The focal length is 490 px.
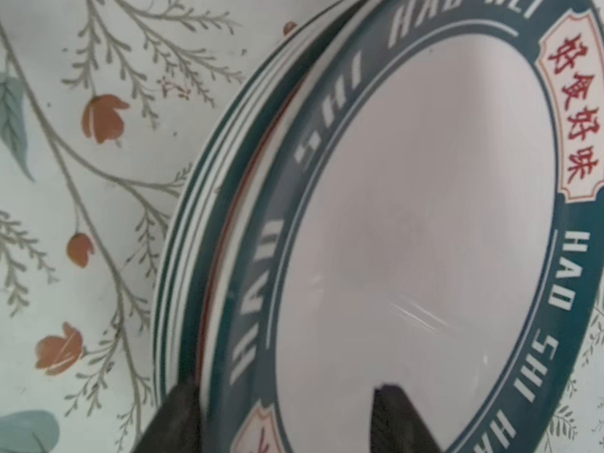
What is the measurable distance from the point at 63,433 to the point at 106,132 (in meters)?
0.075

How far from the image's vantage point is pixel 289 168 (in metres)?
0.094

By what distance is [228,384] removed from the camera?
3.98 inches

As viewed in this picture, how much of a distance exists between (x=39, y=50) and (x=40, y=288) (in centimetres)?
5.4

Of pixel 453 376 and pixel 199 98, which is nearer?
pixel 199 98

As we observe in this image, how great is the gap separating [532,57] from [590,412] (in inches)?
10.52

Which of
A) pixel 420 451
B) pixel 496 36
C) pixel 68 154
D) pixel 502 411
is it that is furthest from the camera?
pixel 502 411

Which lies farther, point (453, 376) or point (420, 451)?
point (453, 376)

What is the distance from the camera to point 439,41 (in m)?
0.129

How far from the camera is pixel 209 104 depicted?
5.20 inches

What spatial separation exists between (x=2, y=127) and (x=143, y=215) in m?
0.039

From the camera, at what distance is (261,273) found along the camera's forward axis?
0.098 meters

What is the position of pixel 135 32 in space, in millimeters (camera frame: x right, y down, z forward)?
(-42, -46, 115)

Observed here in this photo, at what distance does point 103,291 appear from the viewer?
0.429 feet

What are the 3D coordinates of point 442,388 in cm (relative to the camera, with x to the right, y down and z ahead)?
(4.9, 5.1, 18.3)

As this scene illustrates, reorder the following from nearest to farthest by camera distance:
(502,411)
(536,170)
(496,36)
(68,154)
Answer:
(68,154) < (496,36) < (536,170) < (502,411)

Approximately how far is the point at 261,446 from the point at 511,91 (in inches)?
4.78

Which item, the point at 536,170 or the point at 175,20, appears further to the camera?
the point at 536,170

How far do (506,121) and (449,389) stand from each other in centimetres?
8.9

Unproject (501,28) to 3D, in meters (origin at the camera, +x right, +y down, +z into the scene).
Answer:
(0.058, -0.055, 0.137)

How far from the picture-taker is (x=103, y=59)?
0.113 m

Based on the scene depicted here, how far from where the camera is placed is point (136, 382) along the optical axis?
0.144 metres

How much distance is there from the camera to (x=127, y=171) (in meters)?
0.125
